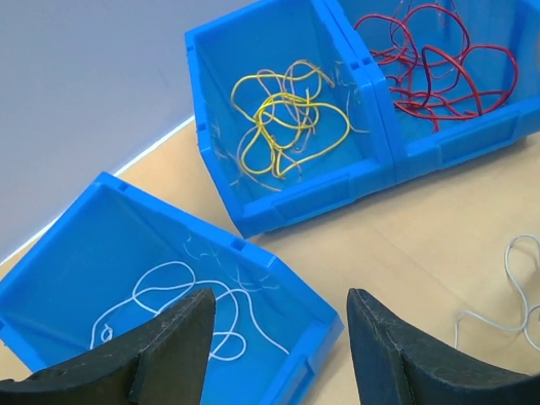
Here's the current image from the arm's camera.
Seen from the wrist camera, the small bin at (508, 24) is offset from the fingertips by 20 centimetres to the right.
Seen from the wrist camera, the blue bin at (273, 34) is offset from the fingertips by 2 centimetres to the left.
